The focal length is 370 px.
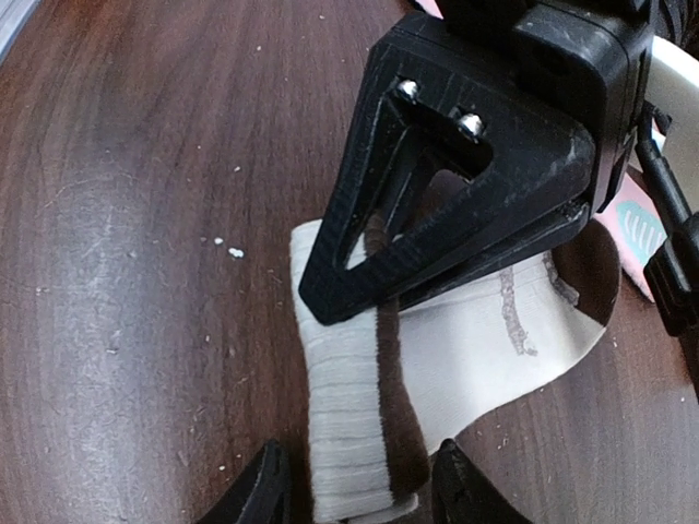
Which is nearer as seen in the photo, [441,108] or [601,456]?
[441,108]

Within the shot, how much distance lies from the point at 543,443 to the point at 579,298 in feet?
0.23

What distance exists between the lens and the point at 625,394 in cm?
16.1

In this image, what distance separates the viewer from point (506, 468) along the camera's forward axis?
123 millimetres

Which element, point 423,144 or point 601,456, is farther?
point 601,456

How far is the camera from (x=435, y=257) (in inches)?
3.16

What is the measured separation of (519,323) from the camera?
14.4 cm

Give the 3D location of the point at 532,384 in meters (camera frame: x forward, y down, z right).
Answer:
(0.138, 0.053, 0.075)

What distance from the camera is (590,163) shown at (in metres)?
0.06

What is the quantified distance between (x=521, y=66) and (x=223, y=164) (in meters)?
0.10

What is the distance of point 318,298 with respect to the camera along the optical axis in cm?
9.9

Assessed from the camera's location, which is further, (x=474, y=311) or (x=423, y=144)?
(x=474, y=311)

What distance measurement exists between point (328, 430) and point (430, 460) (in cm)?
5.0

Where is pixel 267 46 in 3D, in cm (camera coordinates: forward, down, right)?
(15.3, -10.1, -4.2)

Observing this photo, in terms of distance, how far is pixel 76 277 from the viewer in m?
0.10

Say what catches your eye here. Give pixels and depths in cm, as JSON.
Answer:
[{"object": "short roll", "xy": [350, 426], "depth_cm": 8.5}, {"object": "dark wood table", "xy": [131, 218], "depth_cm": 10.8}]

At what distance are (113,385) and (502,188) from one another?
0.12 meters

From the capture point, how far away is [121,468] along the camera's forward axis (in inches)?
3.23
